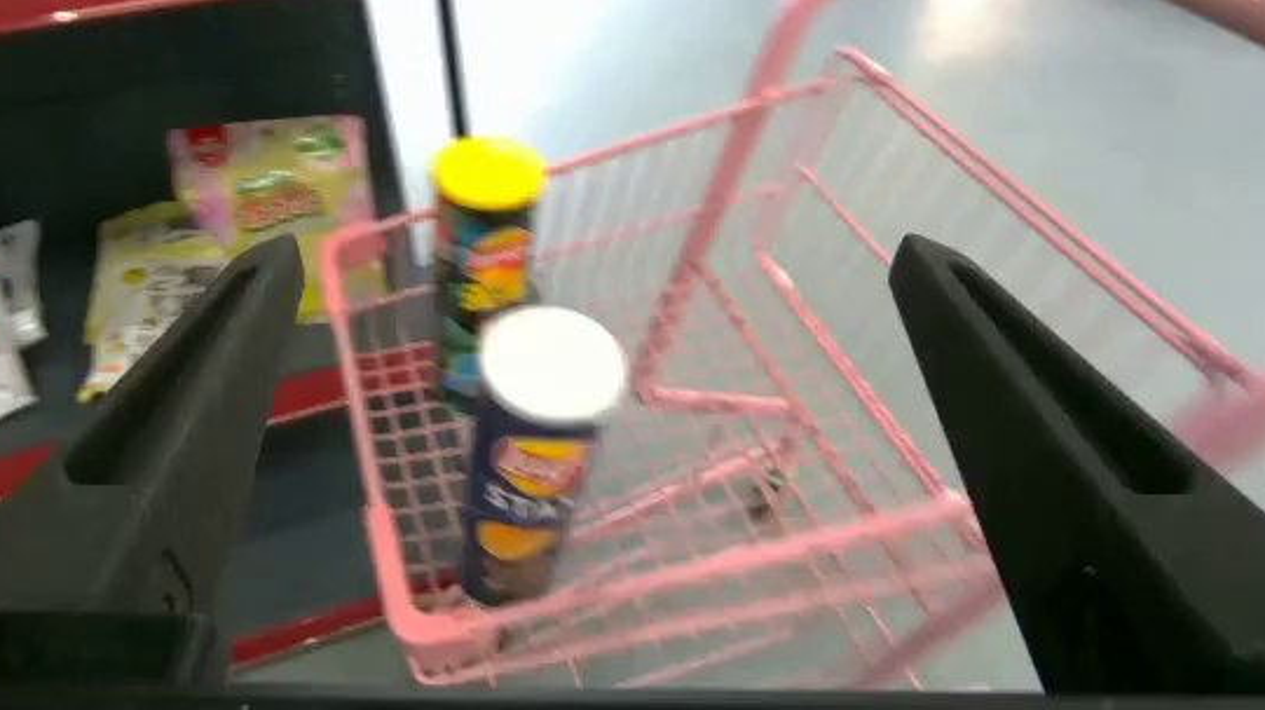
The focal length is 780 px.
If y counts upward from the bottom of the image, does min(y of the white lid seen at [549, 355], y of the dark can seen at [486, 169]) equal the y of the white lid seen at [549, 355]?
Yes.

If the photo were rotated 90 degrees clockwise, which would be further left: the white lid seen at [549, 355] or the dark can seen at [486, 169]?
The white lid.

